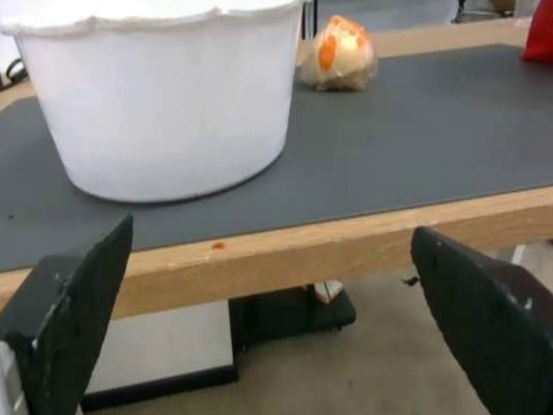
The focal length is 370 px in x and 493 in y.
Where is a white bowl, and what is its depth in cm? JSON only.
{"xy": [165, 94], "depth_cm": 22.4}
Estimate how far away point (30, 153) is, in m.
0.359
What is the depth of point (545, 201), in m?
0.243
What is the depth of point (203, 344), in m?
1.115
